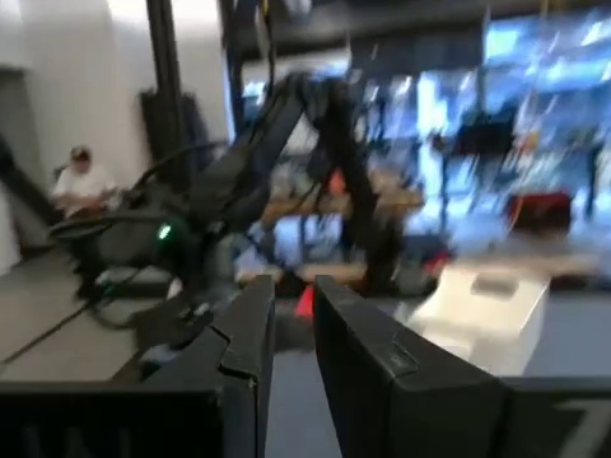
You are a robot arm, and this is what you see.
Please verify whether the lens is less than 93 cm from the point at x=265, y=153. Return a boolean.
True
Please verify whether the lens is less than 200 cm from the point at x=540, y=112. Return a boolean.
False
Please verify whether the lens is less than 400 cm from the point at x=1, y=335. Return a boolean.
True
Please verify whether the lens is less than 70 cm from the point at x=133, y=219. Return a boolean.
True
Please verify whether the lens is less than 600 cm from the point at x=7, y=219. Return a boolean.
True
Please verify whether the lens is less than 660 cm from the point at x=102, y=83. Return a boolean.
True
